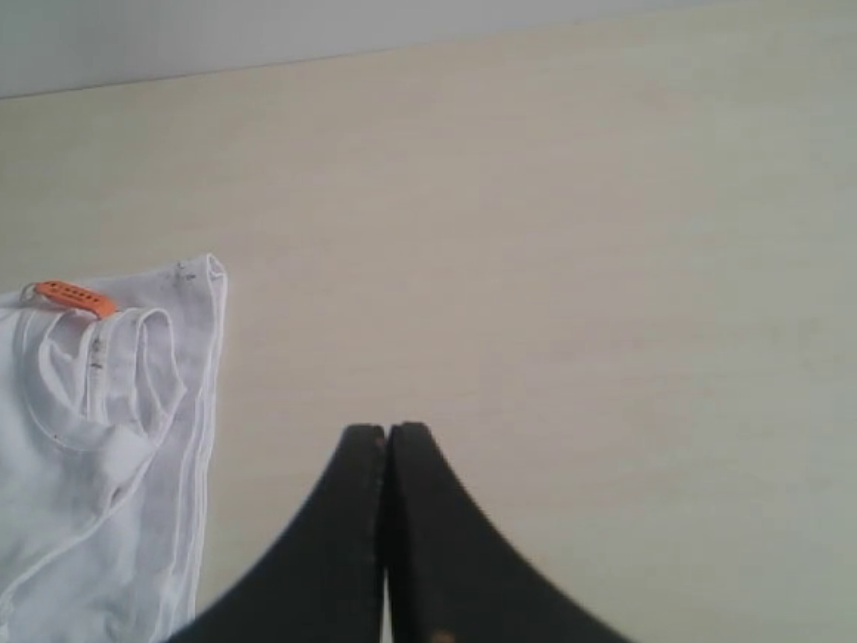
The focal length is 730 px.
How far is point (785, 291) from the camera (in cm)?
41.9
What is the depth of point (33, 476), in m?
0.369
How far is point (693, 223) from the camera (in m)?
0.462
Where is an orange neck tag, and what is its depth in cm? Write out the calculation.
Pixel: (64, 293)
Edges: (36, 284), (116, 311)
Span in the image = sqrt((116 - 36)**2 + (311 - 284)**2) = 84 px
True span ~ 5.2 cm
Depth = focal length * true span / span in the image = 730 * 5.2 / 84 = 45.2 cm
